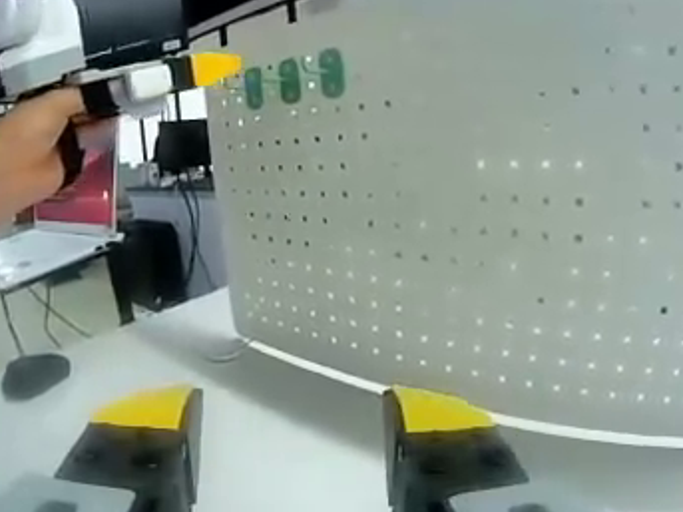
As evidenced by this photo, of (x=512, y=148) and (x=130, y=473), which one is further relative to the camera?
(x=512, y=148)

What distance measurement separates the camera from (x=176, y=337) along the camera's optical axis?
0.558m

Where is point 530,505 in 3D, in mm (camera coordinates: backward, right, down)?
(-58, 33, 44)

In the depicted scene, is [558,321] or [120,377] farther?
[120,377]

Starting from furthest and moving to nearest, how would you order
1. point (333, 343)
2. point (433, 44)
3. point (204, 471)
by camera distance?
1. point (333, 343)
2. point (204, 471)
3. point (433, 44)

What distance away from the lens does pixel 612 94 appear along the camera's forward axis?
22.9 centimetres

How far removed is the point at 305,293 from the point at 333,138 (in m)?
0.168

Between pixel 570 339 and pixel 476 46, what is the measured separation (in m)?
0.235

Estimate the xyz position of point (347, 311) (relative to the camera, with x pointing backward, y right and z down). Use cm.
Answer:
(-42.0, 0.7, 5.6)

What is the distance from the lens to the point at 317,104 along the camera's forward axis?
14.53 inches

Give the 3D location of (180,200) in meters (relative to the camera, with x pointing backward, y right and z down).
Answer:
(-2.599, -1.052, -0.351)

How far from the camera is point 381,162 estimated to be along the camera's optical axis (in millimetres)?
351

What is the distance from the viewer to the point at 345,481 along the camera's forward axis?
0.308m

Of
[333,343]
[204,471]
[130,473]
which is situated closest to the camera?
[130,473]

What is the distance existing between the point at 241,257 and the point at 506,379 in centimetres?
32.4

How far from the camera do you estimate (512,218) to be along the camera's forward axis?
29.9 centimetres

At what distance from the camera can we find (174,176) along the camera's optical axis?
2.847 meters

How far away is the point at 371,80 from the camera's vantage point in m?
0.330

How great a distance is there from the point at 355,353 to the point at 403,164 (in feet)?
0.659

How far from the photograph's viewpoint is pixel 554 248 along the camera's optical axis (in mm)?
286

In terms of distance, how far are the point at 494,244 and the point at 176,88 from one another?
269 mm
